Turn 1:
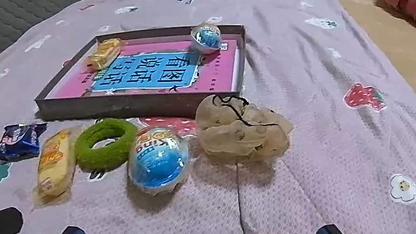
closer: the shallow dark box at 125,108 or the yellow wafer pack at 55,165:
yellow wafer pack
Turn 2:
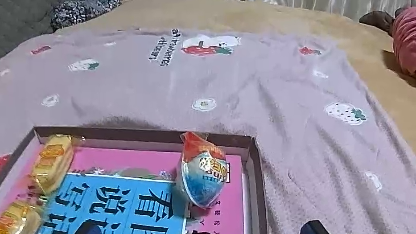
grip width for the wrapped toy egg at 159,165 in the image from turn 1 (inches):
2.0
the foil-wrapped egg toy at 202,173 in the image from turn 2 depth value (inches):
10.2
